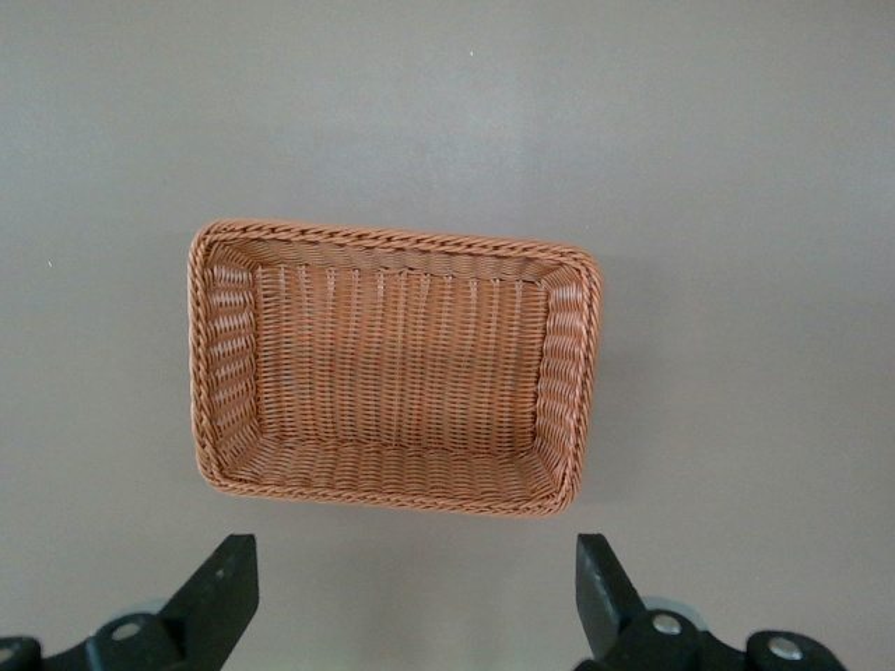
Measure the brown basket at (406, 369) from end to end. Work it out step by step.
Physical size ≈ 33.8 cm
Opposite edges: (192, 352), (592, 383)
Apparent size = sqrt((592 - 192)^2 + (383 - 352)^2) = 401 px
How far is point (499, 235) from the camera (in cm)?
49.8
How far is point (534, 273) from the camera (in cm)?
48.1
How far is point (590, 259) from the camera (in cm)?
44.1
